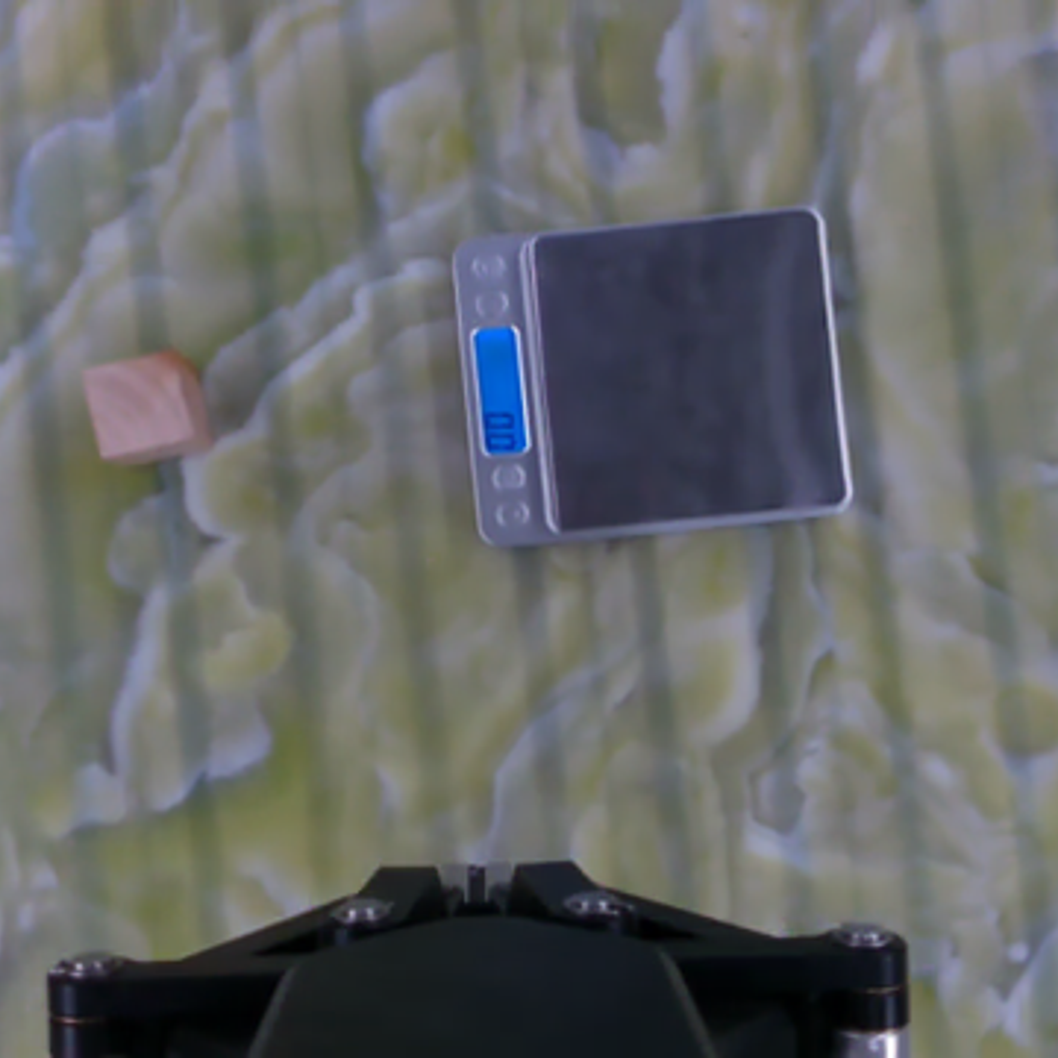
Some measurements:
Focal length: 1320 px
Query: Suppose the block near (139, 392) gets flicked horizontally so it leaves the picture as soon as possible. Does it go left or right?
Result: left
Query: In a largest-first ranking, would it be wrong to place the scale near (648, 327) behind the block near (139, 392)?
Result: yes
